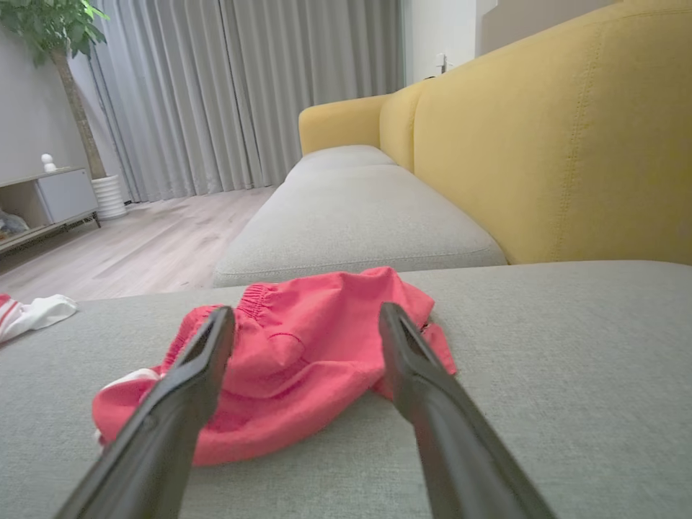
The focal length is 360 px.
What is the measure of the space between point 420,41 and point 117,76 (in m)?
2.840

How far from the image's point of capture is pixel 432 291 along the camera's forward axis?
0.405 metres

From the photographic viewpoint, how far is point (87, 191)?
263.4 centimetres

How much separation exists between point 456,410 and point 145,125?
13.937 ft

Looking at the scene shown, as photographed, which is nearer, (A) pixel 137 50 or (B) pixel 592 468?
(B) pixel 592 468

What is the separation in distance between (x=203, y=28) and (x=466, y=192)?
3.435 meters

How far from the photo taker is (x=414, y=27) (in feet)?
9.412

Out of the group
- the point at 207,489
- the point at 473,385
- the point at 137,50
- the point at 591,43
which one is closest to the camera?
the point at 207,489

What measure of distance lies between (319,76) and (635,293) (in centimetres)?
357.8

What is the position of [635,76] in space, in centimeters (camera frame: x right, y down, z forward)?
(37.1, -23.4, 50.6)

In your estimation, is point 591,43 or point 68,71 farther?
point 68,71

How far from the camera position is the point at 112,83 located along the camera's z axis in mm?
3356

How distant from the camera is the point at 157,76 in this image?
336.5 centimetres

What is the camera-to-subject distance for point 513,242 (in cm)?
68.1

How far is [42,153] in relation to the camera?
2.586m

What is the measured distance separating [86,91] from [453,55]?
329.0 cm

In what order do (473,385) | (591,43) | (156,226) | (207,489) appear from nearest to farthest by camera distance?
(207,489)
(473,385)
(591,43)
(156,226)

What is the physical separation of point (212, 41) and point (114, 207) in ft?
5.853

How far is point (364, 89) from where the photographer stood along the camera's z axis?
3520 millimetres

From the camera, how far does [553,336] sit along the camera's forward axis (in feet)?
1.021

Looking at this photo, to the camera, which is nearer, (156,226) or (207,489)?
(207,489)

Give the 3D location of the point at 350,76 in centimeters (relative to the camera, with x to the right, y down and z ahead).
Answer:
(3.2, -170.4, 347.5)

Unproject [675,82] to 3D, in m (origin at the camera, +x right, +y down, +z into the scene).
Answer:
(0.420, -0.226, 0.503)
